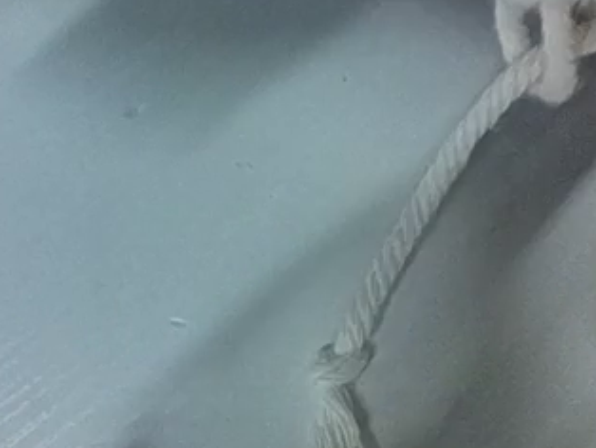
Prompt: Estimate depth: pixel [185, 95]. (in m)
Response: Close to 0.157 m.

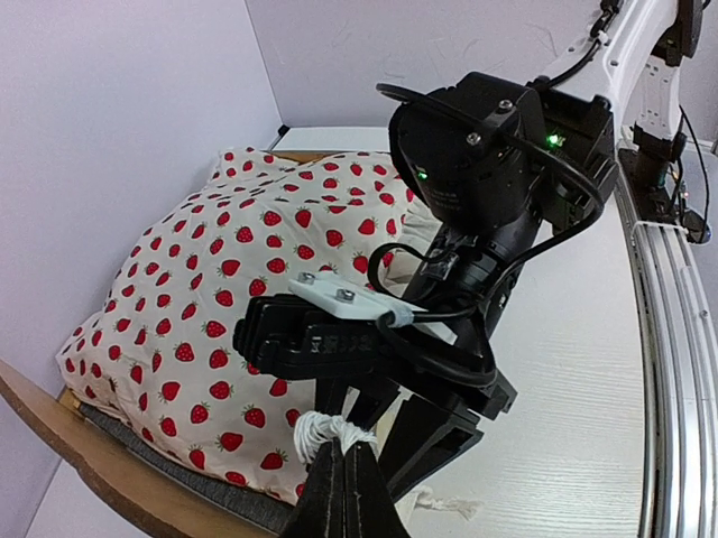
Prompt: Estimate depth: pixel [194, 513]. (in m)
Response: Close to 0.183 m.

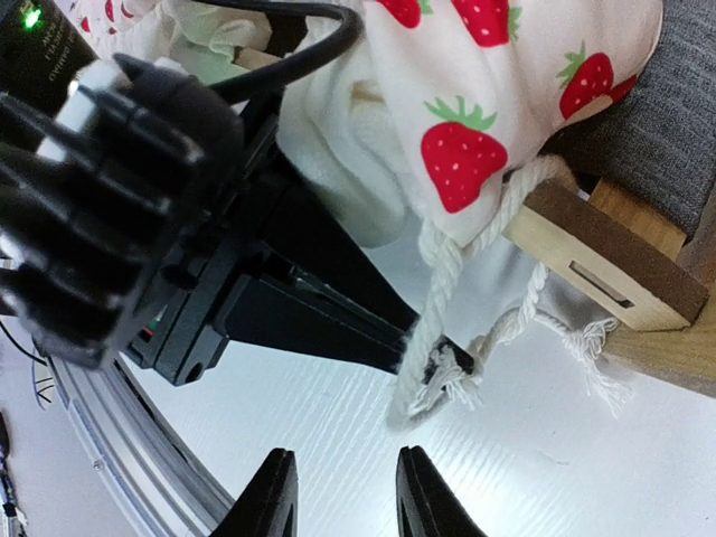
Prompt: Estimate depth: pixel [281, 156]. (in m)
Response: Close to 0.111 m.

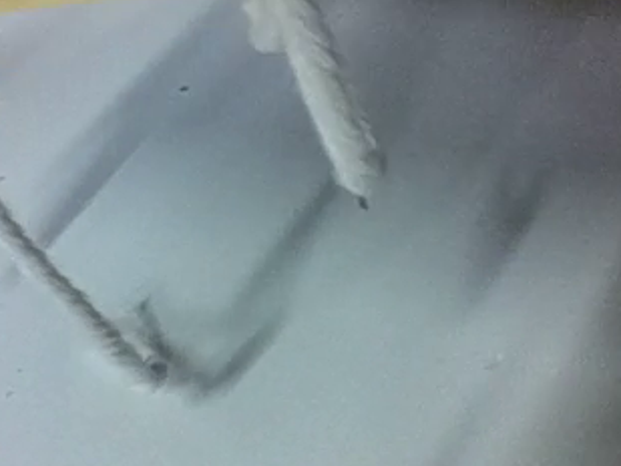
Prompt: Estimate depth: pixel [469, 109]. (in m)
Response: Close to 0.218 m.

